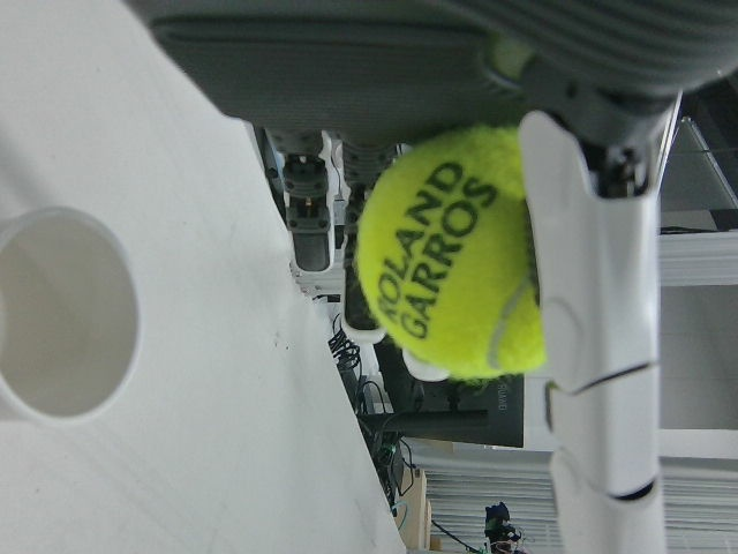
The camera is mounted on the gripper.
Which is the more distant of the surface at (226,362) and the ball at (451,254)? The surface at (226,362)
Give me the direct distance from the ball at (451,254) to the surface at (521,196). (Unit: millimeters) Approximately 16 mm
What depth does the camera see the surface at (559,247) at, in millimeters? Approximately 77 mm
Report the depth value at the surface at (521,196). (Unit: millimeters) Approximately 95 mm
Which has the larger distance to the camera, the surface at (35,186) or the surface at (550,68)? The surface at (35,186)
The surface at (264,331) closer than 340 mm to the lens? No
